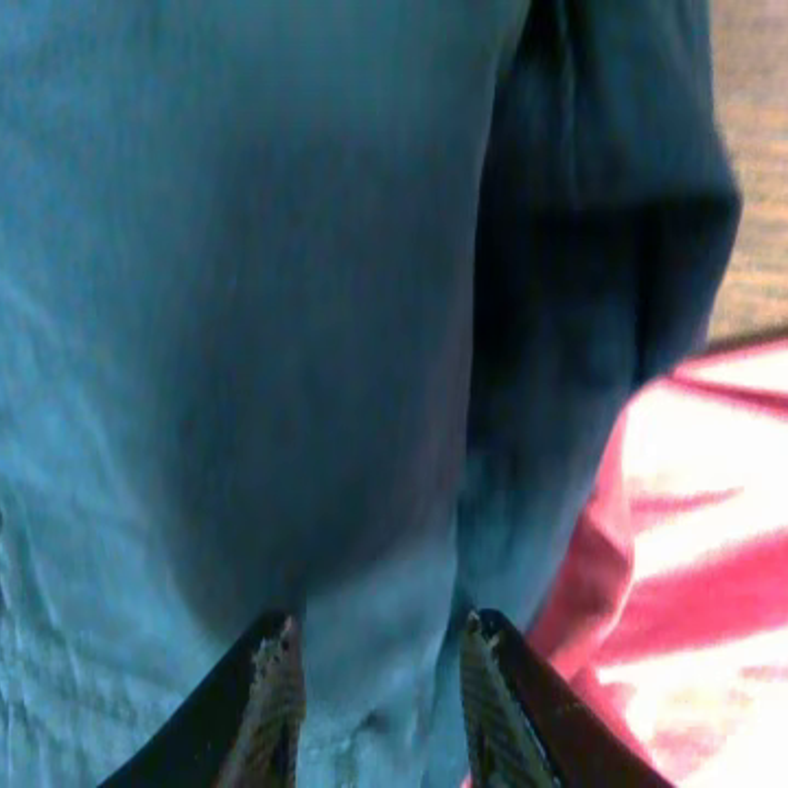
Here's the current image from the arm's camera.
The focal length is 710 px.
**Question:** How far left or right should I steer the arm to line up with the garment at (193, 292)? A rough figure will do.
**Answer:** It's 4cm to the left.

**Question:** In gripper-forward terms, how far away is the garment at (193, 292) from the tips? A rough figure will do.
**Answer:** Looks like 9cm.

